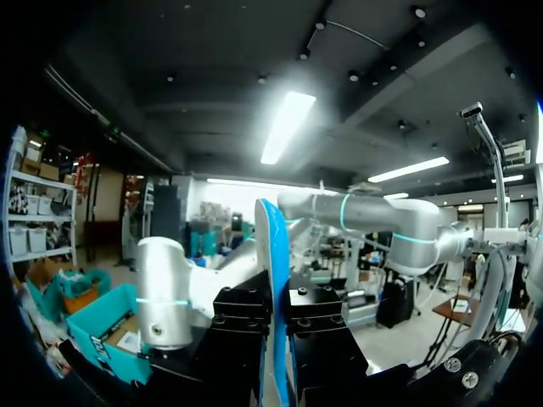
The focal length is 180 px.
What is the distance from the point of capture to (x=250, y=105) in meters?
2.345

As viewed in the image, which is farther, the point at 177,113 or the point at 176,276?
the point at 177,113

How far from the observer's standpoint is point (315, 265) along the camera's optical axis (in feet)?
11.076

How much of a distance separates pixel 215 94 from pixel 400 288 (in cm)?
353.8

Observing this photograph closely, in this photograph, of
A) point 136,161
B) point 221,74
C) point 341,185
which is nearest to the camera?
point 221,74

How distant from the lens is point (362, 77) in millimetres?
1640

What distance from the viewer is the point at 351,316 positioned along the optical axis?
5.190 ft

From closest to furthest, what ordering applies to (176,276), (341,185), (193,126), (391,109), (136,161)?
(176,276), (391,109), (193,126), (136,161), (341,185)

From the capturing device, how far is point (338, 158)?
3.969 m

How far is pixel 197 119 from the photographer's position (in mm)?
2915

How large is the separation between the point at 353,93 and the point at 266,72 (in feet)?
4.019

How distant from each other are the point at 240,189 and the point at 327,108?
344.2cm

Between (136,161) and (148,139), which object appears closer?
(148,139)

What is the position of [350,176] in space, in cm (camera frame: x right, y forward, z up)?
(222.6, 505.2, 96.9)

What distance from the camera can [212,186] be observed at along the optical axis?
4986mm

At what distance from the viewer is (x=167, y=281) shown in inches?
9.04

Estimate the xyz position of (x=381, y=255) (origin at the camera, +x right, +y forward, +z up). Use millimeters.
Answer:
(1305, 1925, -586)

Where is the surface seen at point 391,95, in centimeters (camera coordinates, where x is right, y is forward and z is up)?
(134.3, 146.9, 133.3)

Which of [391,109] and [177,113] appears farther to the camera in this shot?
[177,113]

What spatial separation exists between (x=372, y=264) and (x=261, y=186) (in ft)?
12.670

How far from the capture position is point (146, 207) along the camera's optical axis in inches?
127.52

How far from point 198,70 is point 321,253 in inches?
164.11

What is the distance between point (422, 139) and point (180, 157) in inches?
230.52
